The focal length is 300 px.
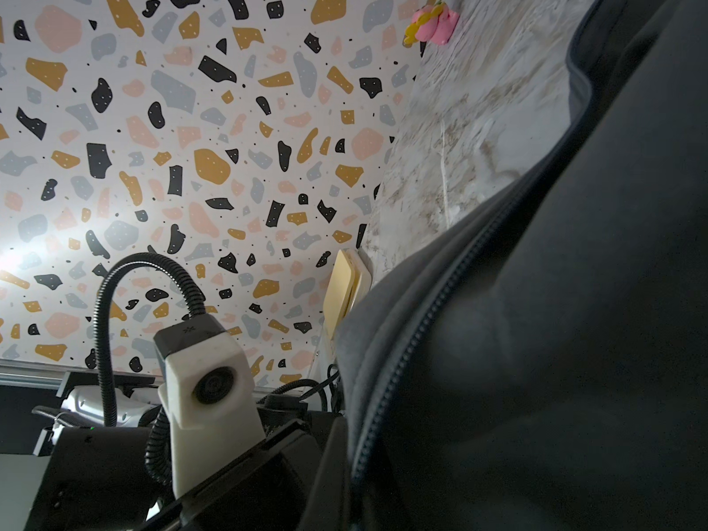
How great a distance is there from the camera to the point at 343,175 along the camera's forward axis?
23.32 inches

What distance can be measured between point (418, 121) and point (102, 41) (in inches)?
19.90

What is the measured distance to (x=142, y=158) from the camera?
0.53 meters

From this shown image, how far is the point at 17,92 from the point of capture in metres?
0.47

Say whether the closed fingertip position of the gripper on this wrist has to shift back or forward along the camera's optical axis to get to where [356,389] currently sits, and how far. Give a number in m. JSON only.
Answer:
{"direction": "back", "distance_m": 0.017}

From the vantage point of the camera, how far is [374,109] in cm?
55.7

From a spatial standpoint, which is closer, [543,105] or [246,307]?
[543,105]

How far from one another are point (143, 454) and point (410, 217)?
1.120 feet

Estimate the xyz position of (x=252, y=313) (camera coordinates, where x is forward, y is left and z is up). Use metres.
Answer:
(0.677, 0.230, -0.102)

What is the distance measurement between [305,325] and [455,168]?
0.51 metres

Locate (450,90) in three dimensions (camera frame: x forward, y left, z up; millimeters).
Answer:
(361, -118, 201)

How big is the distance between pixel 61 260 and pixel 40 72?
0.991 feet

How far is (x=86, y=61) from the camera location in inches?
18.44

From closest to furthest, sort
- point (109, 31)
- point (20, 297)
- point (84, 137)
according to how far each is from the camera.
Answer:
1. point (109, 31)
2. point (84, 137)
3. point (20, 297)

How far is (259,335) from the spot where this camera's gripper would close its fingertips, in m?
0.65

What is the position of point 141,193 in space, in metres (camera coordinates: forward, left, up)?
(0.550, 0.394, 0.125)

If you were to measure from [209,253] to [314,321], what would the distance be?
0.884 ft

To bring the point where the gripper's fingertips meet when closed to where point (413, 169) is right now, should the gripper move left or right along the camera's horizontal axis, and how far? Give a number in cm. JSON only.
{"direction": "right", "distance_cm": 8.5}

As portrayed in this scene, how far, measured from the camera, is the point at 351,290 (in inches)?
19.30

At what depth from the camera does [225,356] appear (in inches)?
5.54

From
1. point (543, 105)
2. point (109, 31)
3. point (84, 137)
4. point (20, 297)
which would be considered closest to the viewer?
point (543, 105)

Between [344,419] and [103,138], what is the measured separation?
649 mm

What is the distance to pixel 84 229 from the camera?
21.89 inches

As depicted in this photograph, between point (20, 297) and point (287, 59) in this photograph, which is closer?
point (287, 59)

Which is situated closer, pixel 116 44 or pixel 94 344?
pixel 116 44

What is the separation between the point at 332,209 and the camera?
24.25 inches

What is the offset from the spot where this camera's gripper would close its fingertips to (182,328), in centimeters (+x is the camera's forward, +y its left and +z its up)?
(5.2, 8.4, 2.1)
